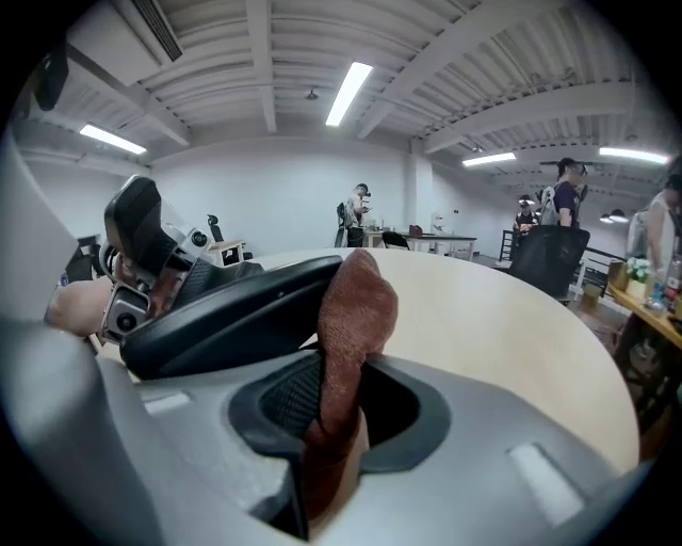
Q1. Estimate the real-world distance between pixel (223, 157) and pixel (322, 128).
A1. approx. 204cm

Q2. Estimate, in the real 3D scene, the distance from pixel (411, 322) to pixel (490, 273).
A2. approx. 41cm

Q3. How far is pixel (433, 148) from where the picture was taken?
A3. approx. 285cm

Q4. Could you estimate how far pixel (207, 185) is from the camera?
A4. approx. 235cm

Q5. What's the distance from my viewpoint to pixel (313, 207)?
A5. approx. 308cm

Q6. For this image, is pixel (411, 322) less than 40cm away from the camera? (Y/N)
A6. Y

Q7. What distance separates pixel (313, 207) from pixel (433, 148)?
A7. approx. 306cm

